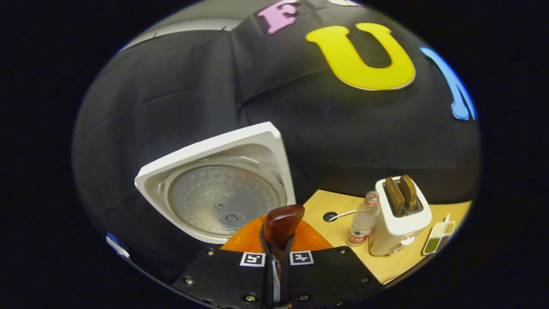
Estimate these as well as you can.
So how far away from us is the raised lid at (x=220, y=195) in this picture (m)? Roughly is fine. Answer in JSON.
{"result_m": 0.18}
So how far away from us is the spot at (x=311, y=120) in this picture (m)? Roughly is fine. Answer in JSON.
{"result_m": 0.44}
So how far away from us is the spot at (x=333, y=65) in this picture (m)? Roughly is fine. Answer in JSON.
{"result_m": 0.31}
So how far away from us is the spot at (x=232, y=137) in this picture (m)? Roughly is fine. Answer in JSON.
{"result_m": 0.14}
